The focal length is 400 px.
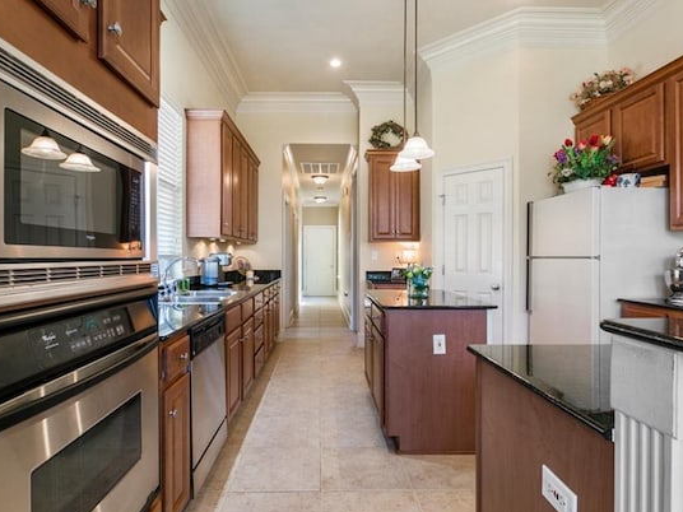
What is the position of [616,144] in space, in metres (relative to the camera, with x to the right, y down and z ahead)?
(2.18, -0.89, 3.28)

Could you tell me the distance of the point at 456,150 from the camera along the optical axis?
428 centimetres

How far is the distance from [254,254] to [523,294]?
11.6ft

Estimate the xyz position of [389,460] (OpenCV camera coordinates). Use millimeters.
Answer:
(283, 1221, 2400)

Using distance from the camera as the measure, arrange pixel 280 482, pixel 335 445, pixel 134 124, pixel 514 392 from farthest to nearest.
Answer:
pixel 335 445 > pixel 280 482 > pixel 134 124 > pixel 514 392

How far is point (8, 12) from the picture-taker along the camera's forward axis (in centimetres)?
78

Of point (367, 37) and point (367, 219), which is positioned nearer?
point (367, 37)

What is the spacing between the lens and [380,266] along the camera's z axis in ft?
18.1

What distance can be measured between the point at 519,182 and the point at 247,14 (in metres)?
2.99

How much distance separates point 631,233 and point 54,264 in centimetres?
339

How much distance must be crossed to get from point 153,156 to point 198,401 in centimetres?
117

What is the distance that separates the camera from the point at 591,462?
777mm

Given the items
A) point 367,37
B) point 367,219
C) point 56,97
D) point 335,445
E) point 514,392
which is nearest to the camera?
point 56,97

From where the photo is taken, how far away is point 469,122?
4.20 metres

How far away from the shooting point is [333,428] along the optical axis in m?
2.82

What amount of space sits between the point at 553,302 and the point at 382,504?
88.6 inches

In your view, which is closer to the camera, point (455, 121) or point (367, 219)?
point (455, 121)

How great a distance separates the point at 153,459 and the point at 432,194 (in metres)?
3.76

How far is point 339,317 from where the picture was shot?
306 inches

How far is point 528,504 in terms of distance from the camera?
975 millimetres

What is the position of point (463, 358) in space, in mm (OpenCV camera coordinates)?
(741, 627, 2478)

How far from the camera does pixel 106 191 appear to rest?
1128mm

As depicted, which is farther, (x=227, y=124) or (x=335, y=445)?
(x=227, y=124)
